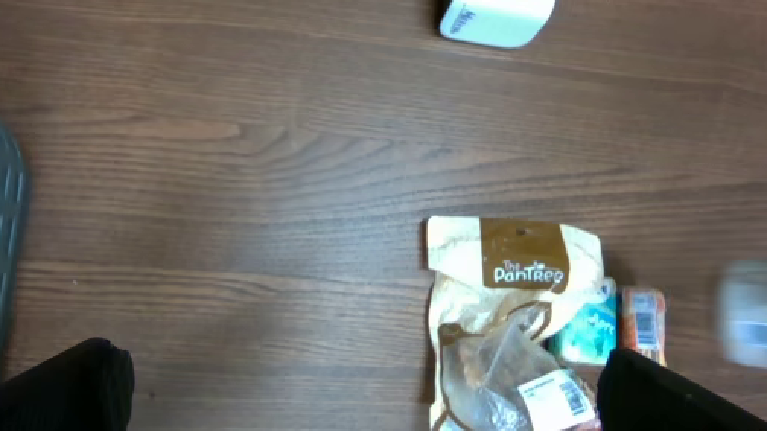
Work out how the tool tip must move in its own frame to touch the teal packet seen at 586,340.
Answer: Right by 19.3 cm / down by 22.2 cm / forward by 25.0 cm
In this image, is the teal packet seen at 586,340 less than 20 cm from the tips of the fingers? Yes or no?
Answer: No
